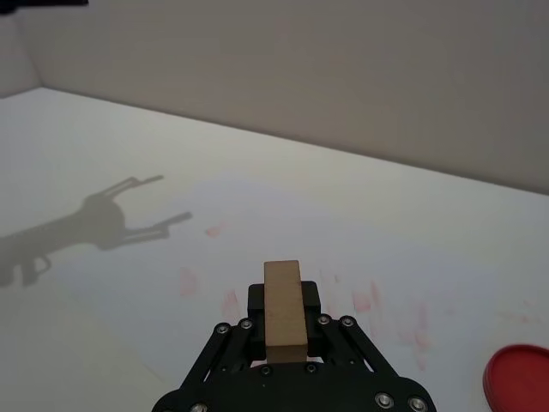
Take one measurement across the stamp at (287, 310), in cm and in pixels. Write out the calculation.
Actual size ≈ 1.7 cm
Edge pixels: (264, 312), (304, 310)
Size in pixels = √((304 − 264)² + (312 − 310)²) = 40 px
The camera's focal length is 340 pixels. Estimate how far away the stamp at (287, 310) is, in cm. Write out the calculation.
Depth = focal length × actual size / size in pixels = 340 × 1.7 / 40 = 14.4 cm
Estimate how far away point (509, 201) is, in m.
0.32
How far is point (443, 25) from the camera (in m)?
0.32
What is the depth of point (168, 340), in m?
0.23
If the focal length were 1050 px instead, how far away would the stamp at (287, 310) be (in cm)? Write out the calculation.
Depth = focal length × actual size / size in pixels = 1050 × 1.7 / 40 = 44.6 cm
